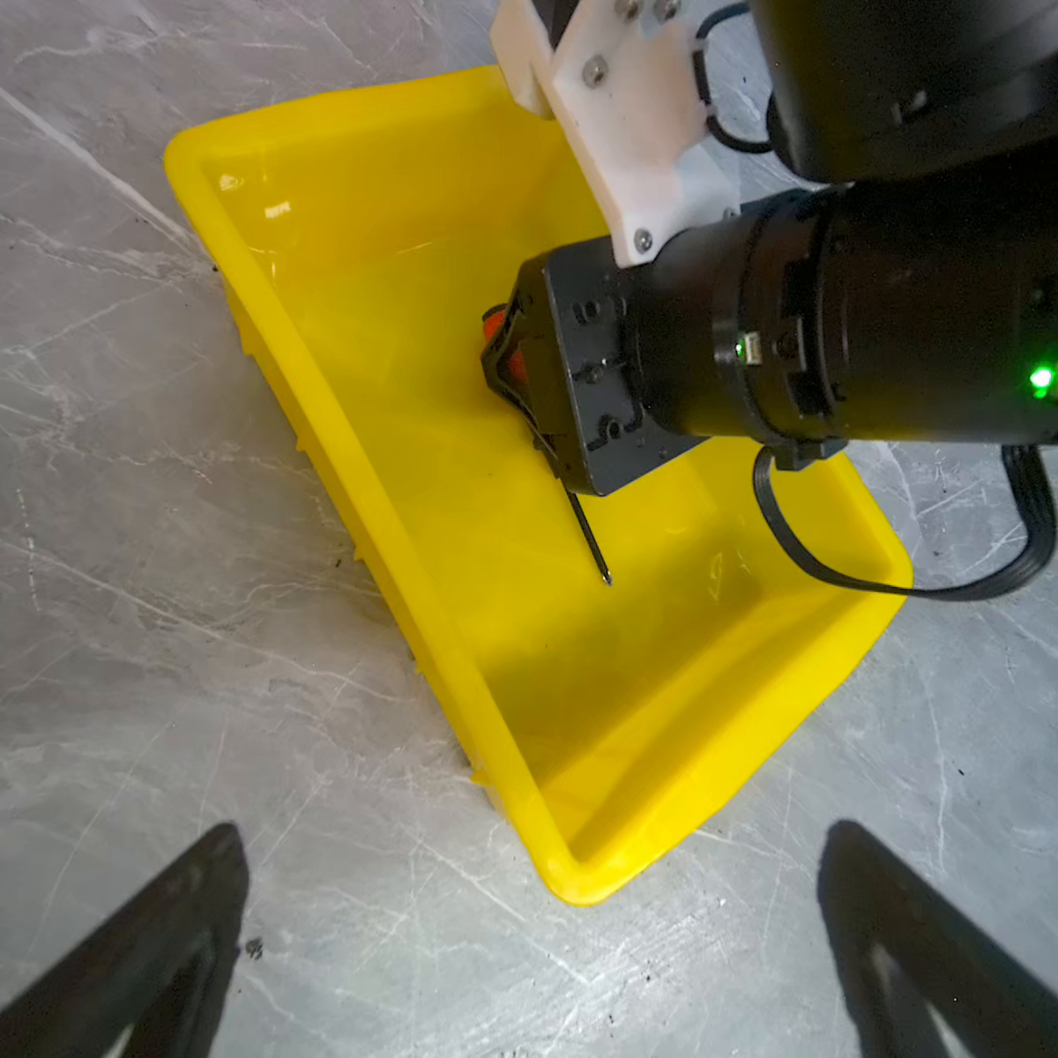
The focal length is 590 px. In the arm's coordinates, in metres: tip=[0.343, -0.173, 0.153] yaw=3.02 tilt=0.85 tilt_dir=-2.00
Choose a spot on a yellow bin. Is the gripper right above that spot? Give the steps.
Yellow bin: at (374, 204)
Spot straight below the gripper: (410, 791)
Error right in the image ≈ -0.035 m
Error up in the image ≈ 0.201 m
Image right, in the arm's axes = (cos(yaw), sin(yaw)) = (cos(3.02), sin(3.02)) = (-0.993, 0.121)
Image up, in the arm's axes = (-sin(yaw), cos(yaw)) = (-0.121, -0.993)
Move = error right × image right + error up × image up = -0.035 × (-0.993, 0.121) + 0.201 × (-0.121, -0.993) = (0.010, -0.204) m
Target = tip + move = (0.343, -0.173) + (0.010, -0.204) = (0.353, -0.377) m
Distance to move = √(0.010² + (-0.204)²) = 0.204 m
Lined up (within 0.02 m)? 0.204 ≥ 0.02, so no
